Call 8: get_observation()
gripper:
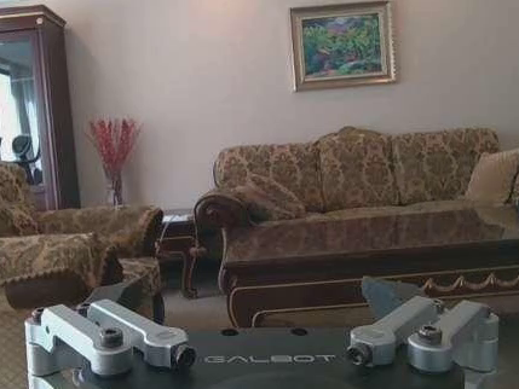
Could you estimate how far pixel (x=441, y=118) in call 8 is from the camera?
380 cm
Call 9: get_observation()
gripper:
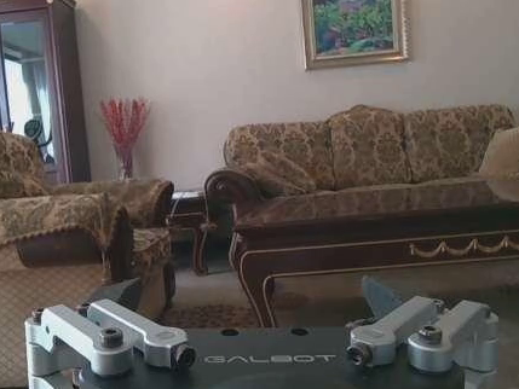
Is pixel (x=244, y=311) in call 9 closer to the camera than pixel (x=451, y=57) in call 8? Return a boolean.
true
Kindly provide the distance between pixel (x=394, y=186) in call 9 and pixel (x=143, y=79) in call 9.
207 cm
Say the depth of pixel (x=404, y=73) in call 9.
373 cm
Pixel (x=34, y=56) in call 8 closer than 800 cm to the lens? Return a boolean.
true
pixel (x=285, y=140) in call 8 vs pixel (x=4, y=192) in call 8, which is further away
pixel (x=285, y=140) in call 8
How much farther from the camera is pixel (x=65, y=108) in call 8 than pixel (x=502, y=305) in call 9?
144 cm
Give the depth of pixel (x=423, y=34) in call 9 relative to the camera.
371 cm
